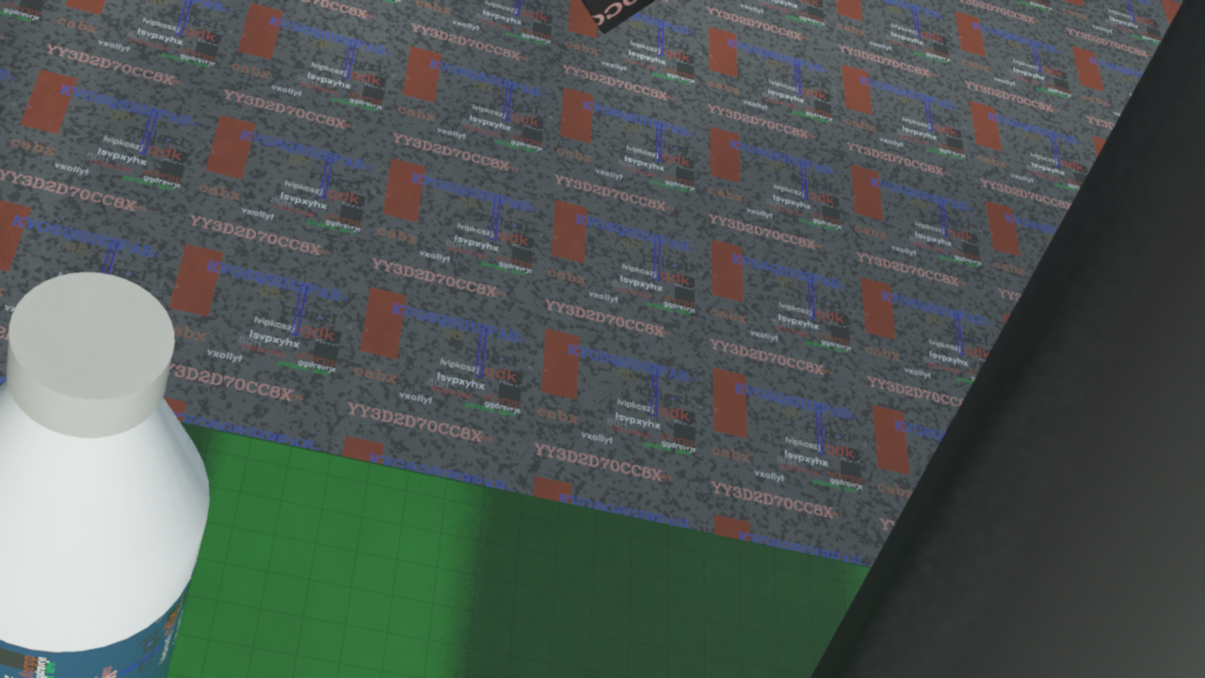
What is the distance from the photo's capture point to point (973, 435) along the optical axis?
0.220 meters

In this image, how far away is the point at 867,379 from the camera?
1685 mm

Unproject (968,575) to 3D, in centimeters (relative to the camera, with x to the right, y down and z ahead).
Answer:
(4.9, 3.2, 21.5)

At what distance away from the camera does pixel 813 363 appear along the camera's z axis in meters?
1.674

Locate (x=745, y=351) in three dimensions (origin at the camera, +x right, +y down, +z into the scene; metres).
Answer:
(0.146, 0.013, 1.653)

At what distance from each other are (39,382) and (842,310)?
148.4 cm

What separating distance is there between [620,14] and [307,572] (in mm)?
244

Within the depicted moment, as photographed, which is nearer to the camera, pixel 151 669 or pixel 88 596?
pixel 88 596

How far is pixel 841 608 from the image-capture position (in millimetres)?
557

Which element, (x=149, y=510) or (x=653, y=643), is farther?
(x=653, y=643)

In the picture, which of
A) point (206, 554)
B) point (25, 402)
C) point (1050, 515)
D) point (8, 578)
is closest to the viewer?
point (1050, 515)

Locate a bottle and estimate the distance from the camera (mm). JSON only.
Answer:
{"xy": [93, 486], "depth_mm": 318}

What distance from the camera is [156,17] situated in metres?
1.675

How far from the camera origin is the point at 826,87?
1961 mm

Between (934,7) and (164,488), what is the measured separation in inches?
76.40

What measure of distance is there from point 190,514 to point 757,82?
1639mm

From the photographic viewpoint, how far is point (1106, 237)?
0.197 meters

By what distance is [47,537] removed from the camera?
322mm
